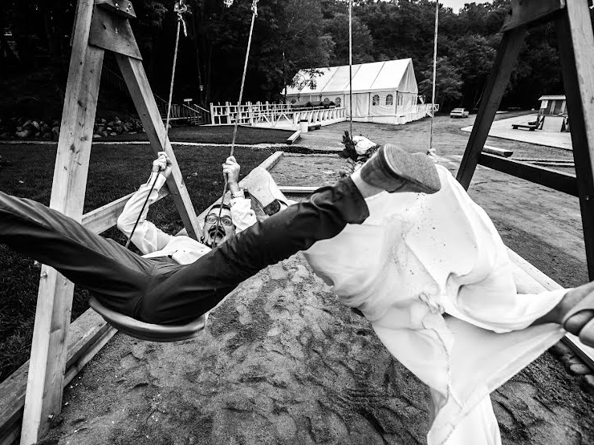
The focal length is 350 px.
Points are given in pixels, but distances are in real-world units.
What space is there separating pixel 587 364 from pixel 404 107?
102 ft

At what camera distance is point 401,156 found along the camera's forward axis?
1.36m

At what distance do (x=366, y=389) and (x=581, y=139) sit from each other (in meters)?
1.87

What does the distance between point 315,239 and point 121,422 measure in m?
1.58

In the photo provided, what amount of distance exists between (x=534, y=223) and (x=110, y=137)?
12.8 m

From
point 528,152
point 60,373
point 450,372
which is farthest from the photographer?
point 528,152

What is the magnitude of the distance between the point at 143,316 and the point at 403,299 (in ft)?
4.13

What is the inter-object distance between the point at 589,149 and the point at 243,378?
2369mm

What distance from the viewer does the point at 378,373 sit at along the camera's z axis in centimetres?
236

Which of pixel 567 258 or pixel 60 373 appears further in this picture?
pixel 567 258

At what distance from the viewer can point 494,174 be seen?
819cm

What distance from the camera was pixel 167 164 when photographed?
2.85 meters

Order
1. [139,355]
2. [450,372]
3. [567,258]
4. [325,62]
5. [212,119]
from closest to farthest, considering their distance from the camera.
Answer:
[450,372] < [139,355] < [567,258] < [212,119] < [325,62]

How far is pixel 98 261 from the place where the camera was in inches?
61.4

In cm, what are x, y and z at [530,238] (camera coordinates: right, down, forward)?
(294, 21, 462)

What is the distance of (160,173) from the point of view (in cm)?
265

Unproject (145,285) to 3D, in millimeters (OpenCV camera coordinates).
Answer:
(-767, 317, 1706)

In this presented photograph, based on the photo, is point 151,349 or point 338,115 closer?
point 151,349

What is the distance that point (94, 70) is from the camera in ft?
7.07

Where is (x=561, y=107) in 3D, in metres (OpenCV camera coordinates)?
(16.21, -7.05, 22.72)

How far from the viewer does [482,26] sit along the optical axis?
163 feet

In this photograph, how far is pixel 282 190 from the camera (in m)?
5.75

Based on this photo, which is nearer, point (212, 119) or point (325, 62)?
point (212, 119)
